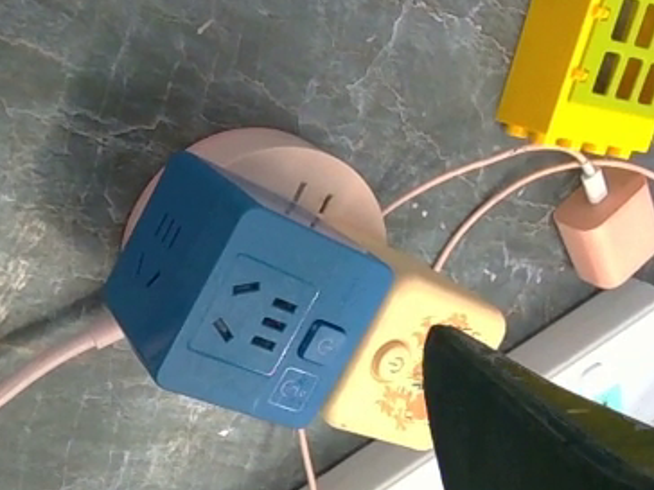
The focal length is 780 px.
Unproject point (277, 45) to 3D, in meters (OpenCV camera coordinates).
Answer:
(-0.019, -0.074, 0.291)

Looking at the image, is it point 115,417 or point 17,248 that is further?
point 115,417

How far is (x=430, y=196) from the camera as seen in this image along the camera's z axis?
0.357 meters

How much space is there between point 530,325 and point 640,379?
0.066 m

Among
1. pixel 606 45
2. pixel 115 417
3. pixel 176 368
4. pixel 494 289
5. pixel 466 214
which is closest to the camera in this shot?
pixel 176 368

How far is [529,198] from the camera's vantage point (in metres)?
0.390

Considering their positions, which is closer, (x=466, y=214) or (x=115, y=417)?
(x=115, y=417)

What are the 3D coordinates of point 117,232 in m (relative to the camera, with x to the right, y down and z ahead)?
(-0.079, -0.005, 0.282)

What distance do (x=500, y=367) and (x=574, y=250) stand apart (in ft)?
0.973

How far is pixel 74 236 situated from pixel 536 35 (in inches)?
8.23

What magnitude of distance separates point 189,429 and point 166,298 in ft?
0.424

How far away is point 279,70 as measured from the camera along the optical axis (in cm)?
29.6

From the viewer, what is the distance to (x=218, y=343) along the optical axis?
21.6cm

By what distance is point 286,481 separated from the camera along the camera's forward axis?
372 mm

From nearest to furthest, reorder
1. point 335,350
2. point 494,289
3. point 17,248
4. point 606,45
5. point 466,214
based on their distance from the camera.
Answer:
point 335,350 < point 17,248 < point 606,45 < point 466,214 < point 494,289

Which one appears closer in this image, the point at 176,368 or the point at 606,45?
the point at 176,368

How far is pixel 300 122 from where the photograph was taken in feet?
1.013

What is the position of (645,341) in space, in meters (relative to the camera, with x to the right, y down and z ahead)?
(0.160, 0.050, 0.425)

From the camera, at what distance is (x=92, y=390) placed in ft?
0.983

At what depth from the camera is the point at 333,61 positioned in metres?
0.307

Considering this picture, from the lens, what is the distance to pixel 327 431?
0.375 m

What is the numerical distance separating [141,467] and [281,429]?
68 mm

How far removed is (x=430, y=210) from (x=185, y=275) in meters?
0.168
